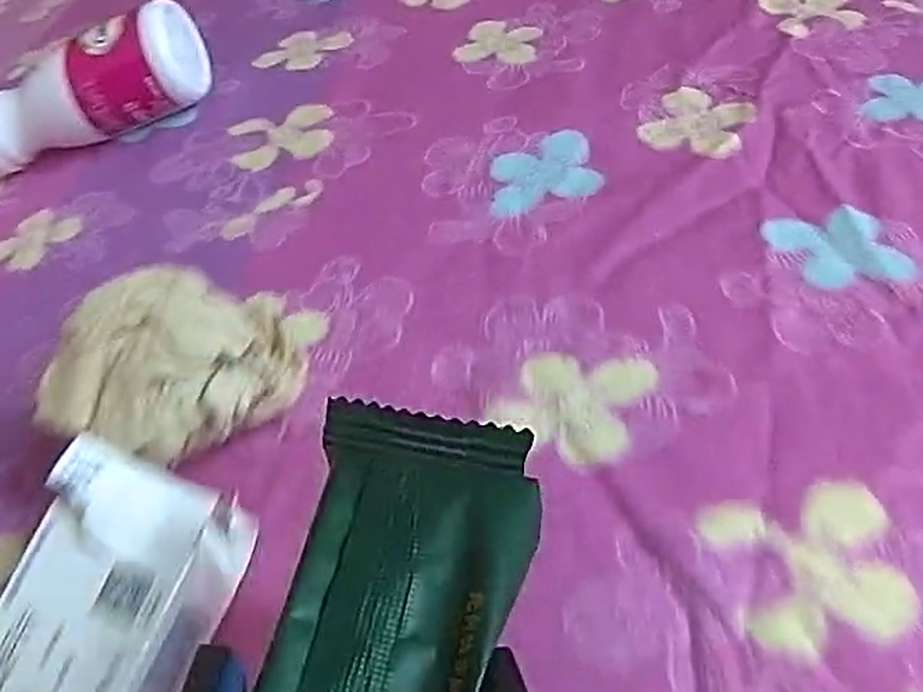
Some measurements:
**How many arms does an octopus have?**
An octopus has eight arms.

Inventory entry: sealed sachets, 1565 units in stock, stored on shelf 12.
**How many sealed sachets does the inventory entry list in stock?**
The entry lists 1565 units in stock.

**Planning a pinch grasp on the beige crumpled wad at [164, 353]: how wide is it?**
2.5 inches

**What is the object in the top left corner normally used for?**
Holding liquid

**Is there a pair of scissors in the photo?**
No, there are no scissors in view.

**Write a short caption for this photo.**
Assorted items on a flowered pink cloth

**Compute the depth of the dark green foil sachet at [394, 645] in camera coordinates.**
4.5 inches

